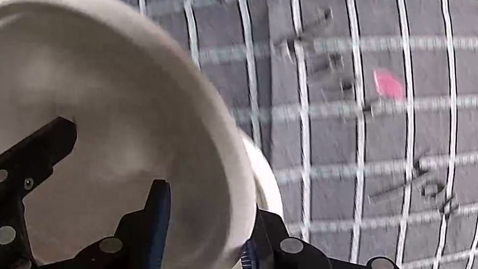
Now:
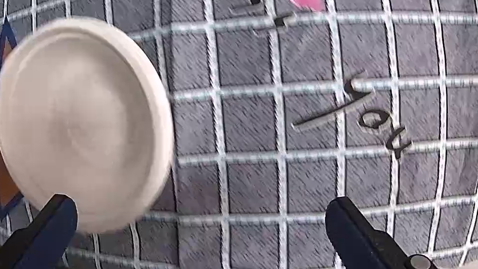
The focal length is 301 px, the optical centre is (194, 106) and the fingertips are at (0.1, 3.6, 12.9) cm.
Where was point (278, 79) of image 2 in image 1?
[361, 159]
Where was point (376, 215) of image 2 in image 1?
[425, 265]
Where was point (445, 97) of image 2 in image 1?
out of view
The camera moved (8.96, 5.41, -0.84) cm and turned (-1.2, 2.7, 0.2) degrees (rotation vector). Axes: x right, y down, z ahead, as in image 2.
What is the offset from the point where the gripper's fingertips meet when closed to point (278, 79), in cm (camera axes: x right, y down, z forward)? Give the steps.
Same point in image 1: (361, 159)
Lens distortion: too large to triangulate
Depth ≈ 18.9 cm
Right of the camera ≈ 5.4 cm
Down from the camera ≈ -1.8 cm
From the fingertips = (right, down, depth) - fingertips = (5.4, -1.8, 18.9) - (0.1, 3.6, 12.9) = (5.3, -5.4, 6.0) cm
Between the fingers? no
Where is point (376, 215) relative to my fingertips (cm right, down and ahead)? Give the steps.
Same point in image 1: (425, 265)
Lens distortion: too large to triangulate
Depth ≈ 17.6 cm
Right of the camera ≈ 13.0 cm
Down from the camera ≈ 7.8 cm
From the fingertips = (right, down, depth) - fingertips = (13.0, 7.8, 17.6) - (0.1, 3.6, 12.9) = (12.9, 4.2, 4.7) cm
Between the fingers? no
